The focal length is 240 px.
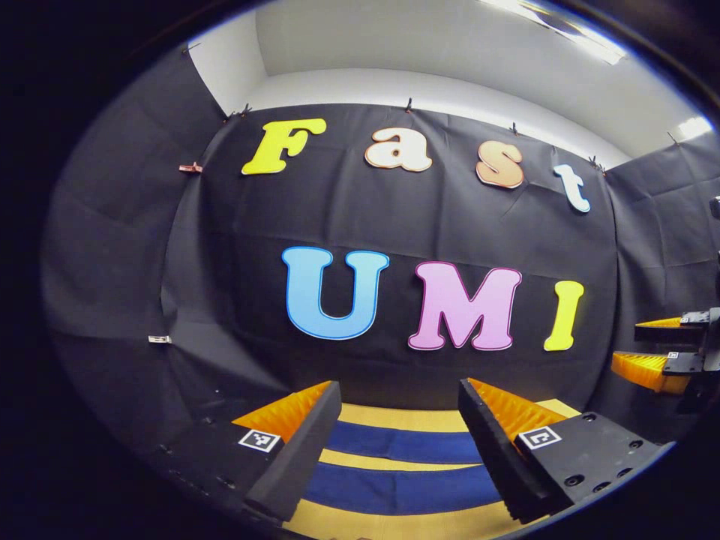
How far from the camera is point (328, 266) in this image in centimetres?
73.2

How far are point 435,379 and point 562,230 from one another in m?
0.761

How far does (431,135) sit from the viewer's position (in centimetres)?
71.9

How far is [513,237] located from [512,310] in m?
0.277

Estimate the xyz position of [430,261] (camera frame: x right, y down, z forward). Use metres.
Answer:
(0.210, -0.030, 0.692)

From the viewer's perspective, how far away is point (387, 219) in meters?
0.715

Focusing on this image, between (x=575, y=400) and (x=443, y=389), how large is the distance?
0.675 meters

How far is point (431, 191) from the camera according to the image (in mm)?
700

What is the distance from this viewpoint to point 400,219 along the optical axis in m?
0.710

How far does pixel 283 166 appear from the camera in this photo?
76.8 centimetres

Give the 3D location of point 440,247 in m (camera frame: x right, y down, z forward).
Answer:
(0.241, -0.080, 0.691)

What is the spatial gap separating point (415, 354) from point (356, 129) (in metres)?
0.912

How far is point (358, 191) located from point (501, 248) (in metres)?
0.505

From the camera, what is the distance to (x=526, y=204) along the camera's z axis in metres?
0.662

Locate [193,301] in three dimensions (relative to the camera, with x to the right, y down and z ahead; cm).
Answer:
(-61.1, 12.2, 71.4)

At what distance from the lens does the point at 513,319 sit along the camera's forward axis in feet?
2.110

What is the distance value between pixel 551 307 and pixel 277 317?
0.936 meters

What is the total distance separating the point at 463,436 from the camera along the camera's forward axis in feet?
1.659
